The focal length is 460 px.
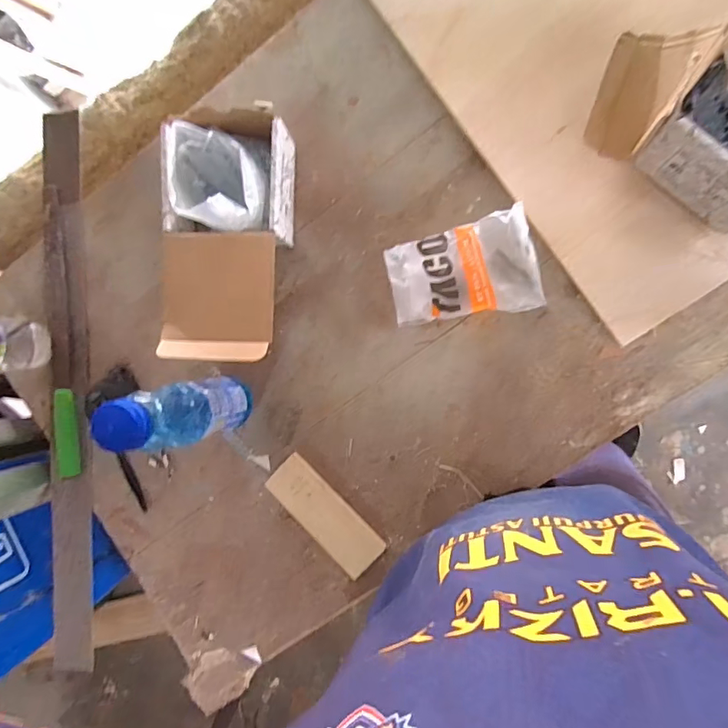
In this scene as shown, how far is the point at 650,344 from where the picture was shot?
48.8cm

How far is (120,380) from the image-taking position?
557 mm

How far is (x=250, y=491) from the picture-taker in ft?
1.850

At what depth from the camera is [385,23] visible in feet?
1.692

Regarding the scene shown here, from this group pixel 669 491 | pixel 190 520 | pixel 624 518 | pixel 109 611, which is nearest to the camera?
pixel 624 518

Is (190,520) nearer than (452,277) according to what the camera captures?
No

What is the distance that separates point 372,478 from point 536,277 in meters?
0.289

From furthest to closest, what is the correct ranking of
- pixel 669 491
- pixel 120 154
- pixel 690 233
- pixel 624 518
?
pixel 669 491 > pixel 120 154 > pixel 690 233 > pixel 624 518

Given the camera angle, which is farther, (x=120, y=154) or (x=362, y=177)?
(x=120, y=154)

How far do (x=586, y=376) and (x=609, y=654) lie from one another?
33.9 cm

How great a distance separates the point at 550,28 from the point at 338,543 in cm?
61.1

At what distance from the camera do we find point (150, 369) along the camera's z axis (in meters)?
0.578

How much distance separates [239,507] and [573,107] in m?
0.592

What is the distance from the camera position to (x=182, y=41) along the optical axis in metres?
0.826

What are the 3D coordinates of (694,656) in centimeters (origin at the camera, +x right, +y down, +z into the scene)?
(14.1, 12.5, 19.8)

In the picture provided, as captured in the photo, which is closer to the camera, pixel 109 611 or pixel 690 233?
pixel 690 233

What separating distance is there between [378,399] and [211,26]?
734mm

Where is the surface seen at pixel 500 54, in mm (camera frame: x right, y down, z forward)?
(148, -338, 505)

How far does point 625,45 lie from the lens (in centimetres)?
46.7

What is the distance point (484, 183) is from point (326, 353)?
26.3cm

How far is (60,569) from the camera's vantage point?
0.599m

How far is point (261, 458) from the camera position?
56.3 centimetres

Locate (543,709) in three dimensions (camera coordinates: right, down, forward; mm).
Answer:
(74, 143, 191)
